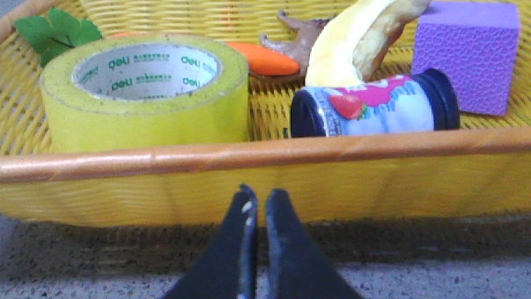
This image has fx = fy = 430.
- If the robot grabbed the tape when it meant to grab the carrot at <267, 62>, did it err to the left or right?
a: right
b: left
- b
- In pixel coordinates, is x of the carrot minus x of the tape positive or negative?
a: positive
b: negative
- a
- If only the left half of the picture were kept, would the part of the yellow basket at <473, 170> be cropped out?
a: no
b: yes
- b
